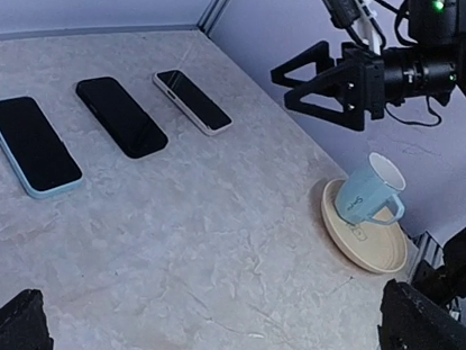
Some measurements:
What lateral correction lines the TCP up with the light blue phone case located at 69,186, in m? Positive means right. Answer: -0.160
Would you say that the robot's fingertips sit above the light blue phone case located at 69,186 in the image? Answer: no
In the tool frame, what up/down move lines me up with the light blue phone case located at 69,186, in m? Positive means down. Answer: 0.173
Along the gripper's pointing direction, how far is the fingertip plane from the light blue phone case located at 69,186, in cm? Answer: 29.0
